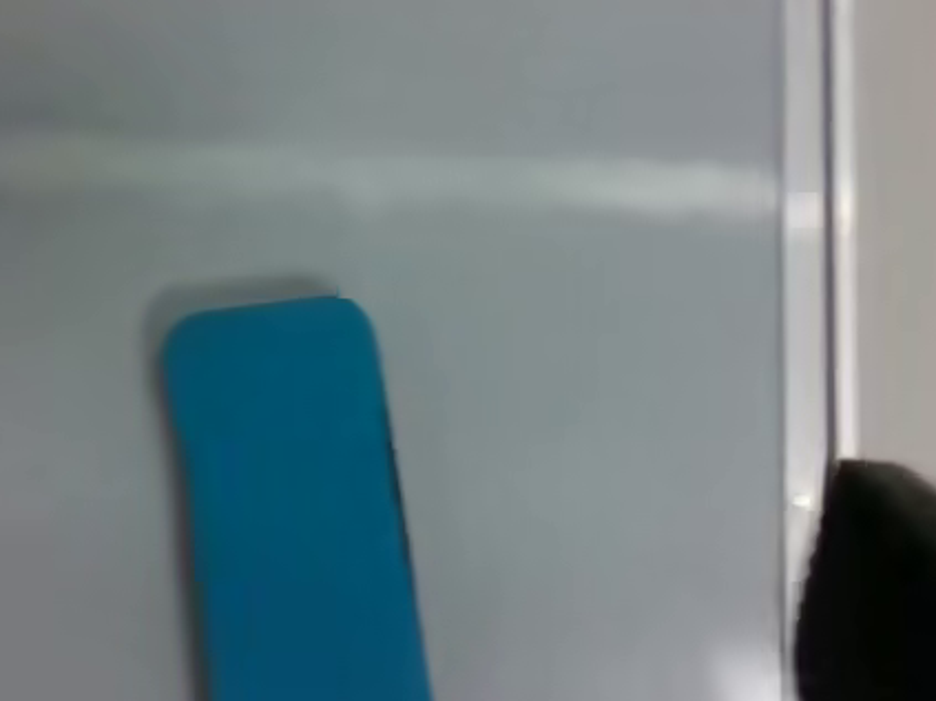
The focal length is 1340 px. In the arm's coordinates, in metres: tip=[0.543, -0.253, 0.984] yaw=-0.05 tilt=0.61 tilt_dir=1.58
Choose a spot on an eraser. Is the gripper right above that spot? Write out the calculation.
Eraser: at (293, 540)
Spot straight below the gripper: (353, 569)
Offset right in the picture ≈ -0.014 m
Offset up in the picture ≈ 0.006 m
Picture right, in the arm's axes = (cos(yaw), sin(yaw)) = (cos(-0.05), sin(-0.05)) = (0.999, -0.050)
Picture up, in the arm's axes = (-sin(yaw), cos(yaw)) = (0.050, 0.999)
Move = offset right × picture right + offset up × picture up = -0.014 × (0.999, -0.050) + 0.006 × (0.050, 0.999) = (-0.014, 0.007) m
Target = tip + move = (0.543, -0.253) + (-0.014, 0.007) = (0.529, -0.246) m
Length of the move = √((-0.014)² + 0.007²) = 0.016 m
Lined up (within 0.02 m)? 0.016 < 0.02, so yes
